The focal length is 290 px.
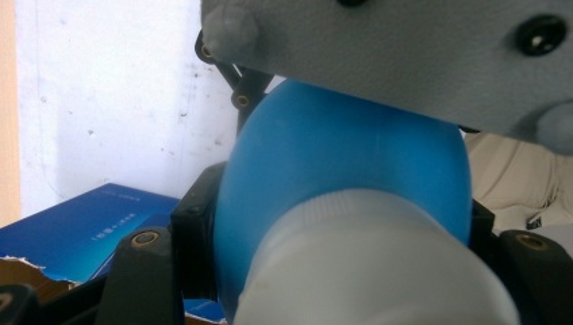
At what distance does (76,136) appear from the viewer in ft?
1.146

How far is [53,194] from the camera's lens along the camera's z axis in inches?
14.59

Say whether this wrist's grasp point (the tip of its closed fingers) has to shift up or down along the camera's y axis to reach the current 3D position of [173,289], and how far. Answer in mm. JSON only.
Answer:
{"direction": "down", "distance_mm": 22}

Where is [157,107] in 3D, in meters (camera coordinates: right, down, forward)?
(-0.145, -0.062, 0.331)

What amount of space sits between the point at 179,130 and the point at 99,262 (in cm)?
16.1

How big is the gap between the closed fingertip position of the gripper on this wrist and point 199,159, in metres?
0.255

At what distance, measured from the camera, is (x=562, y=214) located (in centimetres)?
40.2

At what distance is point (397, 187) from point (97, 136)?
1.219 ft

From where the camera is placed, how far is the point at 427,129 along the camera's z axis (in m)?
0.081

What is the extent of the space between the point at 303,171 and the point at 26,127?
1.389ft

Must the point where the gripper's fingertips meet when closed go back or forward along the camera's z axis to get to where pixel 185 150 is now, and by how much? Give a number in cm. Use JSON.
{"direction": "forward", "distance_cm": 22.8}

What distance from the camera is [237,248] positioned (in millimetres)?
85

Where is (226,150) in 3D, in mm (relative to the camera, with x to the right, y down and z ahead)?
(-68, -13, 337)

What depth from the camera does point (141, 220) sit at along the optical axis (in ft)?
0.958

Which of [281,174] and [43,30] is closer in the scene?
[281,174]

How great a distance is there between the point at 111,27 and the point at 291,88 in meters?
0.323

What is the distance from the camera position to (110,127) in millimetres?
342

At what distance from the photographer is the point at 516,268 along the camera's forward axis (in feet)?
0.233

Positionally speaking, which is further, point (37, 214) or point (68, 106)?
point (68, 106)

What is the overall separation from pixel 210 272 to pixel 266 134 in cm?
4.6

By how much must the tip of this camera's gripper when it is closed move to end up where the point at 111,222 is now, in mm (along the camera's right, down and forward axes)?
(-176, 51, 164)

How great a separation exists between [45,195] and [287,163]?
0.426m

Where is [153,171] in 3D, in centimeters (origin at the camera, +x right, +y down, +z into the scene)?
(-15.8, 1.1, 35.0)

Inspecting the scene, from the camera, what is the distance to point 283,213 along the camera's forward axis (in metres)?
0.079

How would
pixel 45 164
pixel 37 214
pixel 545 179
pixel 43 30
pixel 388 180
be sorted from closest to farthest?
pixel 388 180
pixel 37 214
pixel 43 30
pixel 45 164
pixel 545 179

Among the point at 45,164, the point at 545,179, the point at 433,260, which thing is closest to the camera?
the point at 433,260

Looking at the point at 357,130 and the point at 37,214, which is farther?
the point at 37,214
